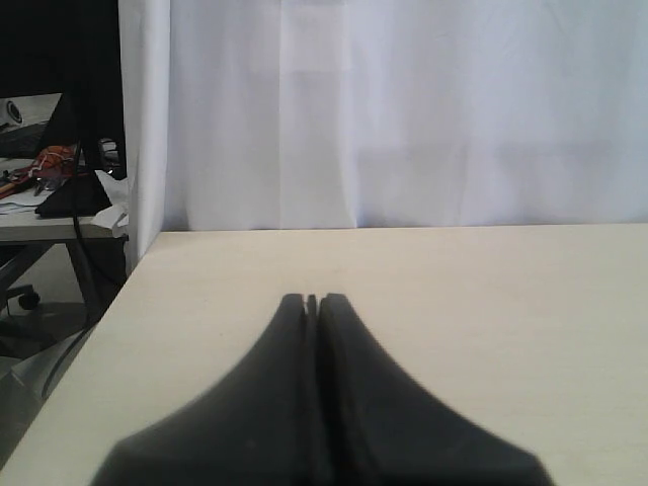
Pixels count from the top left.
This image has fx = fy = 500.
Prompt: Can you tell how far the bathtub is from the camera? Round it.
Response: I can't spot any bathtub.

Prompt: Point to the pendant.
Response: I can't answer that: there isn't a pendant in the photo.

